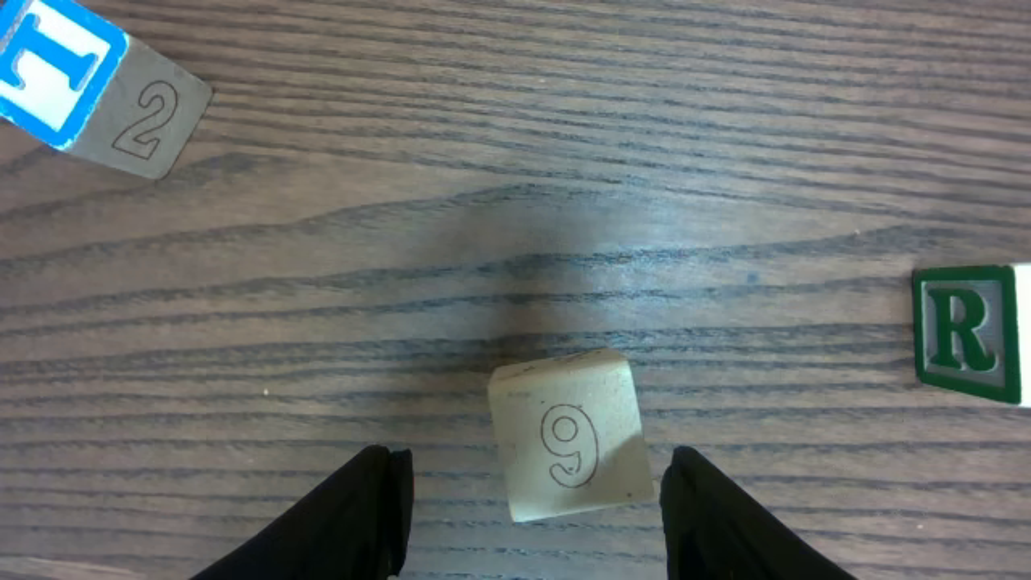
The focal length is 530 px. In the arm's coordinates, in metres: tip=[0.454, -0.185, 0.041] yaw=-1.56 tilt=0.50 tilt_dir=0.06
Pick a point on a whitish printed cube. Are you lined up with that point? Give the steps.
Whitish printed cube: pixel (564, 400)
Spot straight below the gripper: (514, 453)
Gap right in the image ≈ 0.011 m
Gap up in the image ≈ 0.012 m
Image right, in the arm's axes = (cos(yaw), sin(yaw)) = (cos(-1.56), sin(-1.56)) = (0.011, -1.000)
Image up, in the arm's axes = (-sin(yaw), cos(yaw)) = (1.000, 0.011)
Move = gap right · image right + gap up · image up = 0.011 · (0.011, -1.000) + 0.012 · (1.000, 0.011) = (0.012, -0.011) m
Target = tip + move = (0.454, -0.185) + (0.012, -0.011) = (0.466, -0.196) m
Length of the move = √(0.012² + (-0.011)²) = 0.016 m
Lined up (within 0.02 m)? 0.016 < 0.02, so yes
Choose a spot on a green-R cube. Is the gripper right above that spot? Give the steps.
Green-R cube: pixel (972, 300)
Spot straight below the gripper: (514, 453)
Gap right in the image ≈ 0.102 m
Gap up in the image ≈ 0.034 m
Image right, in the arm's axes = (cos(yaw), sin(yaw)) = (cos(-1.56), sin(-1.56)) = (0.011, -1.000)
Image up, in the arm's axes = (-sin(yaw), cos(yaw)) = (1.000, 0.011)
Move = gap right · image right + gap up · image up = 0.102 · (0.011, -1.000) + 0.034 · (1.000, 0.011) = (0.035, -0.102) m
Target = tip + move = (0.454, -0.185) + (0.035, -0.102) = (0.489, -0.287) m
Length of the move = √(0.035² + (-0.102)²) = 0.108 m
Lined up (within 0.02 m)? 0.108 ≥ 0.02, so no
